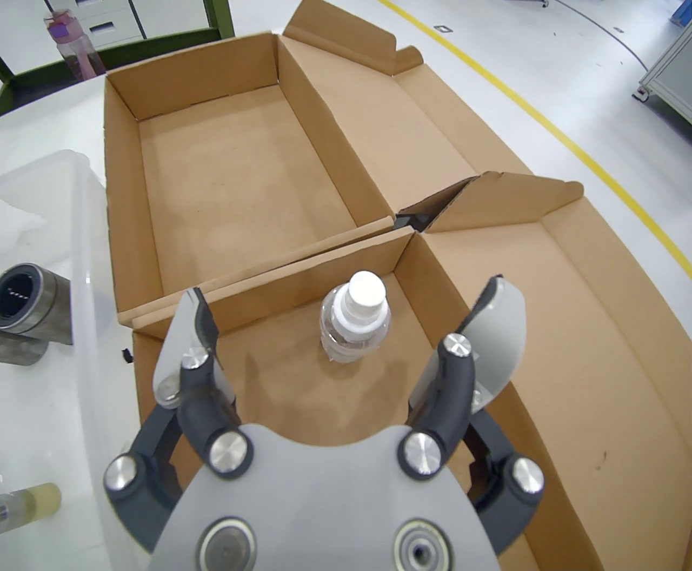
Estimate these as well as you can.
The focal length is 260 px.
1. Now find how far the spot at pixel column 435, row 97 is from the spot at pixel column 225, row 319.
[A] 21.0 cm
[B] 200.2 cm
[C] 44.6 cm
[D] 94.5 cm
[C] 44.6 cm
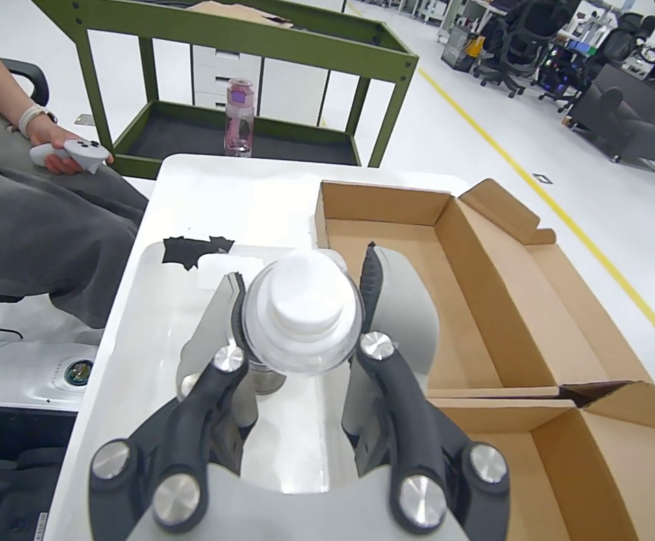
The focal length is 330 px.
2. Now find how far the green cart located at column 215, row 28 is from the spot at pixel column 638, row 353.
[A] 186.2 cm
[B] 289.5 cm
[A] 186.2 cm
